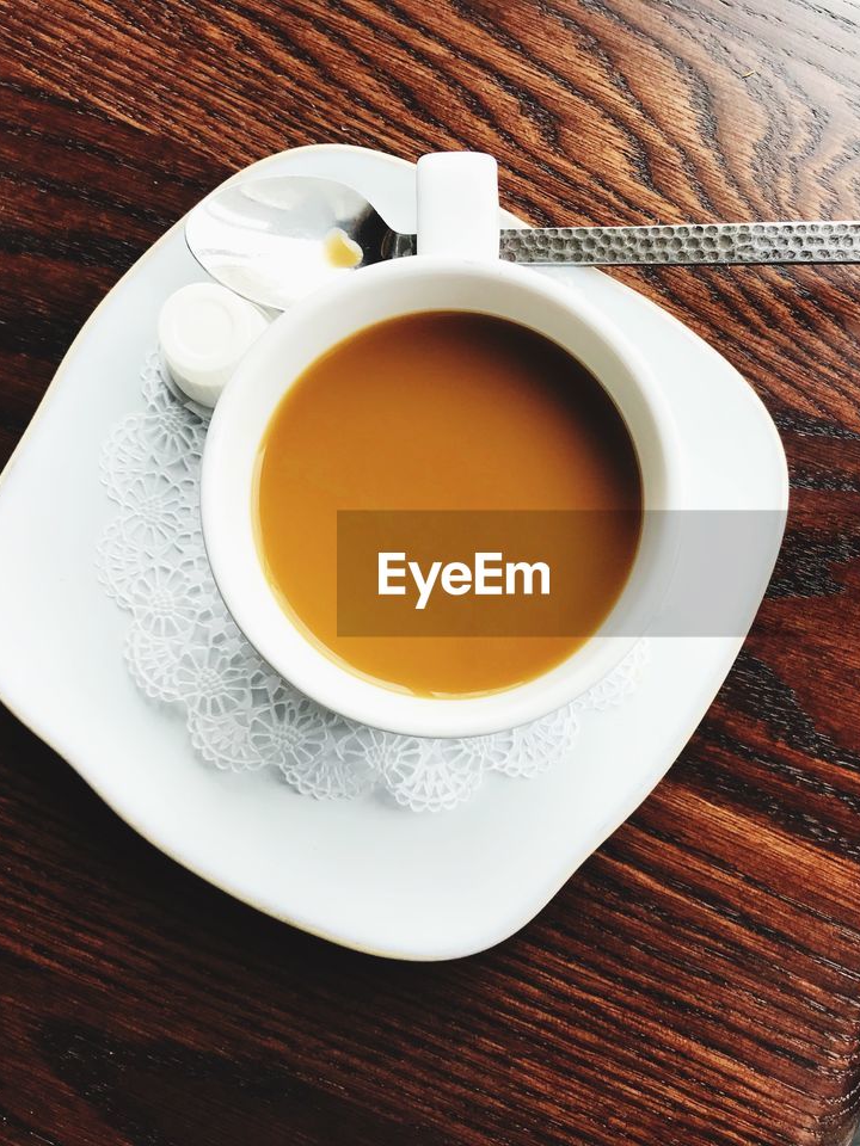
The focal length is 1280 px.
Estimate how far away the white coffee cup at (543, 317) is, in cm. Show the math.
Edge pixels: (200, 495), (680, 495)
True size ≈ 8.8 cm
Size in the image = 680 - 200 = 480 px
Distance from the camera = focal length × true size / size in the image = 1280 × 8.8 / 480 = 23.5 cm
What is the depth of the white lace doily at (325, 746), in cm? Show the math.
Edge pixels: (100, 464), (567, 751)
True size ≈ 11.0 cm
Size in the image = √((567 - 100)² + (751 - 464)²) = 548 px
Distance from the camera = focal length × true size / size in the image = 1280 × 11.0 / 548 = 25.7 cm
